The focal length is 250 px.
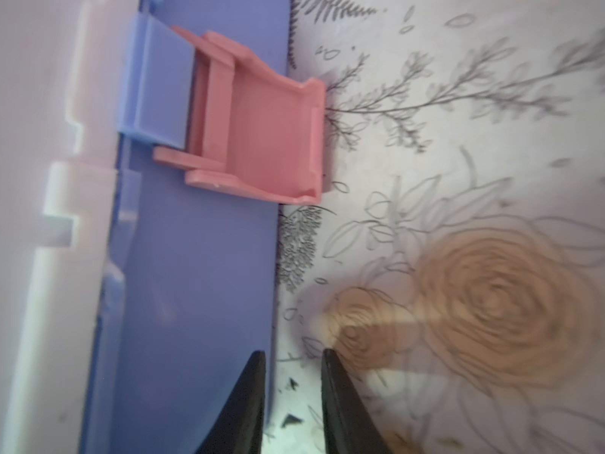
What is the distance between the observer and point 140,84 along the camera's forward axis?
0.195 ft

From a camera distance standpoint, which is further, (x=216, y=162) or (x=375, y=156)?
(x=375, y=156)

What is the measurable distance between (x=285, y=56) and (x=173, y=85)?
8.1cm

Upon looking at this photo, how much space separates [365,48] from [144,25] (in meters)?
0.082

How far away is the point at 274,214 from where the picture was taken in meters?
0.116

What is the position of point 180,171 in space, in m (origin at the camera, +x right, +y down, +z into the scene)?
(-0.038, -0.016, 0.077)

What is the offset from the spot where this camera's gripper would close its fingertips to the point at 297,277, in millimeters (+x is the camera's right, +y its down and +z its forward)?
(2, -27, 20)

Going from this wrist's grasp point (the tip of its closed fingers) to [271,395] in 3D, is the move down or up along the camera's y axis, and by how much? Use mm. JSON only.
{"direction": "down", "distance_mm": 24}

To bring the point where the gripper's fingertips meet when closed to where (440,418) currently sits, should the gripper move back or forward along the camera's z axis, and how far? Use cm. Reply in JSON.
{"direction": "back", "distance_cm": 2.0}

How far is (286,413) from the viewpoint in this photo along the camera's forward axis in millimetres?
111

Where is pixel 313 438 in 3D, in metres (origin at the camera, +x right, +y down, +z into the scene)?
(0.004, 0.077, 0.102)

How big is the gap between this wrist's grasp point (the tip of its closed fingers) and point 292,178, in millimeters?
66

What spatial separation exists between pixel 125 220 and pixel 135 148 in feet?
0.060

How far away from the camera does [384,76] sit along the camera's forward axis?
98 mm

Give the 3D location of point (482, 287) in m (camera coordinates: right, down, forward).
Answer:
(0.050, 0.016, 0.073)

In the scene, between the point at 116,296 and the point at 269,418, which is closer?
the point at 116,296

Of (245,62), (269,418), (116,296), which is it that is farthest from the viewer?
(269,418)

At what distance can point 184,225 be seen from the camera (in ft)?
0.261

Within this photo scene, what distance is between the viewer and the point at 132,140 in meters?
0.065

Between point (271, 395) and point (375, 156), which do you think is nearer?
point (375, 156)

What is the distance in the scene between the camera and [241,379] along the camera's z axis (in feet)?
0.256

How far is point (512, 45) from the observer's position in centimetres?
7.4

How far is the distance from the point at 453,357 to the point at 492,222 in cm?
3.8

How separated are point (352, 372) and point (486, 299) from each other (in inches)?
1.96

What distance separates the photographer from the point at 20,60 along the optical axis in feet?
0.161

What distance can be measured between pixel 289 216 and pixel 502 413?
3.66 inches

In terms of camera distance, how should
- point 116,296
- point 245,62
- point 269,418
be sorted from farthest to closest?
point 269,418, point 245,62, point 116,296
